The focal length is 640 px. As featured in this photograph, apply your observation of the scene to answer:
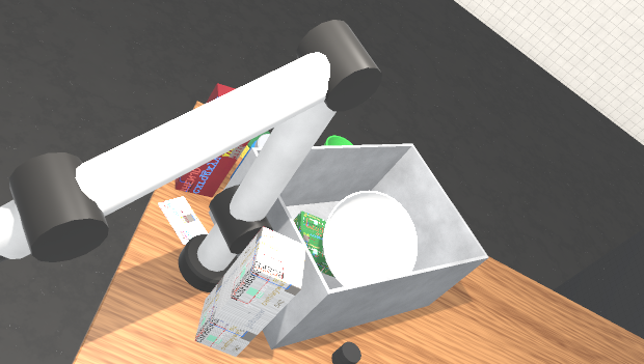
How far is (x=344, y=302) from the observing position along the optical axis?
3.057 feet

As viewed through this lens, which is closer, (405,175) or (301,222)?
(301,222)

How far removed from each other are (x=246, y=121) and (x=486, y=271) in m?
0.908

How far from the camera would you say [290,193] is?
114.7 cm

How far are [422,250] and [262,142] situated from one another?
377 millimetres

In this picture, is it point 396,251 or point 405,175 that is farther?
point 405,175

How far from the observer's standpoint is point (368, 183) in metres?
1.269

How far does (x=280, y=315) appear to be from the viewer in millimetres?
942

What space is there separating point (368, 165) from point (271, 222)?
31.6 centimetres

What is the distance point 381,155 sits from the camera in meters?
1.192

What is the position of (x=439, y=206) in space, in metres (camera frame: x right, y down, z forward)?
(0.216, 0.046, 1.182)

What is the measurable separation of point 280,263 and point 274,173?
0.116m

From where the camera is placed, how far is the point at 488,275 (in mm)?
1386

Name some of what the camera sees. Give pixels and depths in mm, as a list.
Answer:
- bowl (369, 239): 1132 mm
- cylinder (346, 356): 992 mm
- box (251, 291): 815 mm
- card (182, 219): 1034 mm

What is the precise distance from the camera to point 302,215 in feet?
3.713

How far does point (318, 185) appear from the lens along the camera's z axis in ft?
3.846

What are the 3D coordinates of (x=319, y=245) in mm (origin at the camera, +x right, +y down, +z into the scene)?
(-5, 110, 1105)
